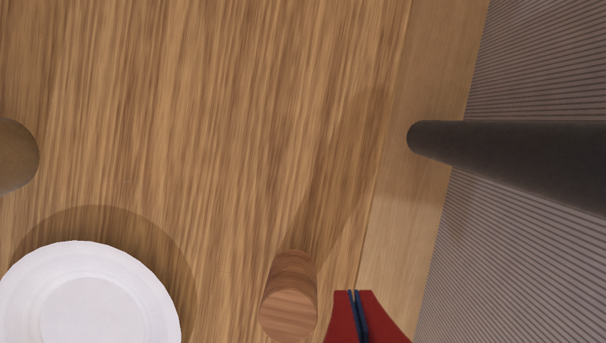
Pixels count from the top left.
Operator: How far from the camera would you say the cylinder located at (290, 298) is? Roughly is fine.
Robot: Around 24 centimeters
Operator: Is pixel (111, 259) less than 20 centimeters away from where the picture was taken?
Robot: No
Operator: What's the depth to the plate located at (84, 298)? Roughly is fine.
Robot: Around 31 centimeters
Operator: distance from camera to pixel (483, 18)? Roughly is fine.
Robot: Around 102 centimeters
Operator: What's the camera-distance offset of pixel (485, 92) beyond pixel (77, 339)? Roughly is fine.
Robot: Around 63 centimeters
